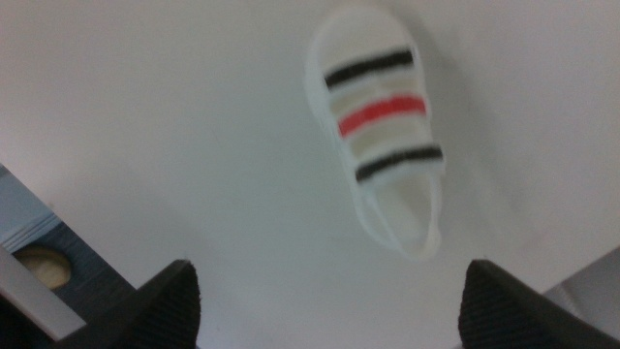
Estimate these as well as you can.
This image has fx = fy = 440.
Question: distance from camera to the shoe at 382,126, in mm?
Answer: 189 mm.

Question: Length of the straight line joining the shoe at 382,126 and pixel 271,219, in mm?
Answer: 91 mm.

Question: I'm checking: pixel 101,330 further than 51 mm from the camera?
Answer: Yes.

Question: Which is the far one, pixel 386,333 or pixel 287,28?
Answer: Pixel 386,333.

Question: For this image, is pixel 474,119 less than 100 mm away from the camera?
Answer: No.

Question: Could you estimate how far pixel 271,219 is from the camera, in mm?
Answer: 247 mm.

